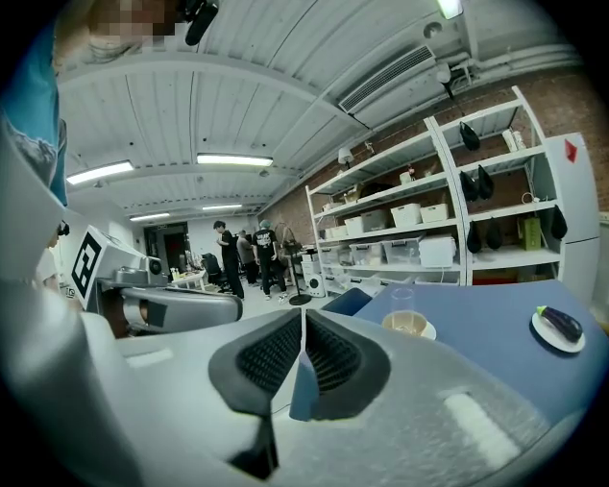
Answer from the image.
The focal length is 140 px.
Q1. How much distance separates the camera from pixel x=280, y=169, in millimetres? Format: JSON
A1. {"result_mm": 3158}

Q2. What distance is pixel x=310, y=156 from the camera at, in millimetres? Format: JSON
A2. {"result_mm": 2854}

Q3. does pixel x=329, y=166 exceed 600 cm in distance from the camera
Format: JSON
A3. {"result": false}

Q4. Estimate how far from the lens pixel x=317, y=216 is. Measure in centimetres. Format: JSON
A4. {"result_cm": 231.3}

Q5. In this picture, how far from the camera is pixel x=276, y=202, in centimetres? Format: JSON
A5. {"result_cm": 468.7}

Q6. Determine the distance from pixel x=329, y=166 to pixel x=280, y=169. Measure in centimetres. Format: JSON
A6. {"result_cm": 119.1}

